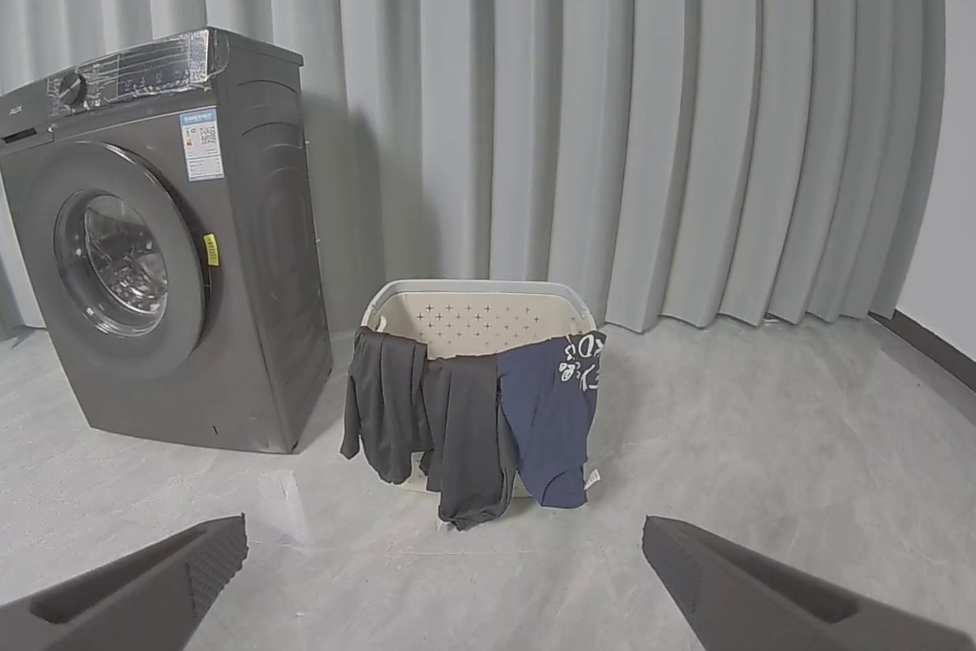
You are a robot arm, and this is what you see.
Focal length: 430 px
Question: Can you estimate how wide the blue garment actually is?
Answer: ~13.0 centimeters

